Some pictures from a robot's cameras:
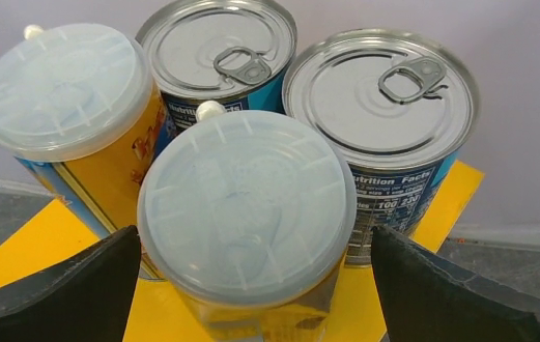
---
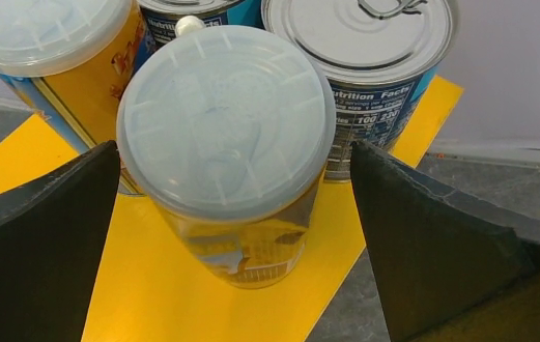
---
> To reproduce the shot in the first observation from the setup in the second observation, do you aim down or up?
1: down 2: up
2
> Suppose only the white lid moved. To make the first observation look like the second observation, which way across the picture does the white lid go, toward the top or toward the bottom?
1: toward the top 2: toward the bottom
1
